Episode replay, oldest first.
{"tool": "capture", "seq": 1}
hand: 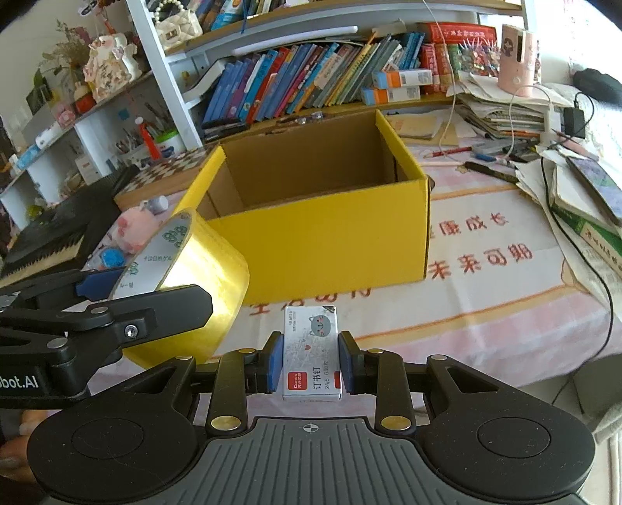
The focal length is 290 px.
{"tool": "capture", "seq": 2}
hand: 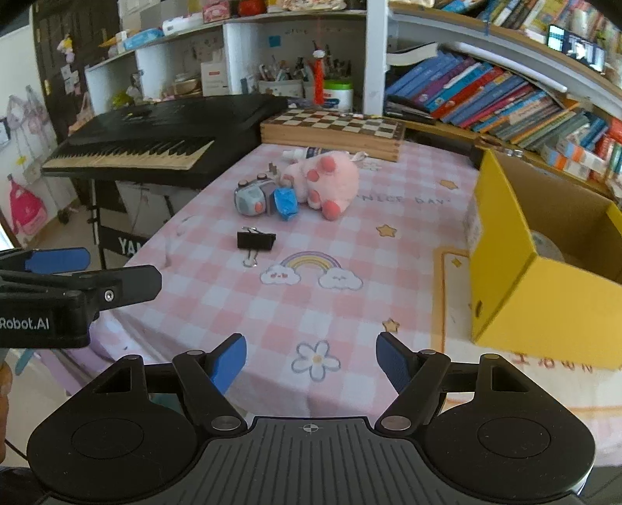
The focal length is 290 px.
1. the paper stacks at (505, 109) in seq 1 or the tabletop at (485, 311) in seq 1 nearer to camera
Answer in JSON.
{"value": "tabletop"}
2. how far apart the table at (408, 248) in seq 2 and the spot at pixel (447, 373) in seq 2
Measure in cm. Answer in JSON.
{"value_cm": 27.4}
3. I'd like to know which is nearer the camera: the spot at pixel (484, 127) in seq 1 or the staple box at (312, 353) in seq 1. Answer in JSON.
{"value": "staple box at (312, 353) in seq 1"}
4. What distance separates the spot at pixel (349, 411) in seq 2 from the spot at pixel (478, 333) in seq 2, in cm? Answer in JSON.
{"value_cm": 13.7}
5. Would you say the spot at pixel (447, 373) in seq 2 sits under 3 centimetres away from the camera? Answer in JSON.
{"value": false}
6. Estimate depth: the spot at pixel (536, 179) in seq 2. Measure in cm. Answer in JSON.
{"value_cm": 28.7}
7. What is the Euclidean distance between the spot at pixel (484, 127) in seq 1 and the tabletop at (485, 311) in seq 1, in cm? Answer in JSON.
{"value_cm": 47.4}
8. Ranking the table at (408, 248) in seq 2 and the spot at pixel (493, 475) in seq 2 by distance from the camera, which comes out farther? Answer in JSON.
{"value": "table at (408, 248) in seq 2"}
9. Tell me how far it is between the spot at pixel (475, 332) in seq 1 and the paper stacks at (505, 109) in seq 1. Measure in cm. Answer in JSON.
{"value_cm": 48.5}
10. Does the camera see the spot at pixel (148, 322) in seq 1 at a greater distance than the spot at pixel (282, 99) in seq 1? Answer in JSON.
{"value": false}
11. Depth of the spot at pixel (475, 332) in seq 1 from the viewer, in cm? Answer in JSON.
{"value_cm": 23.0}
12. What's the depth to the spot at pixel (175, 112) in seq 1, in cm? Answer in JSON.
{"value_cm": 59.9}
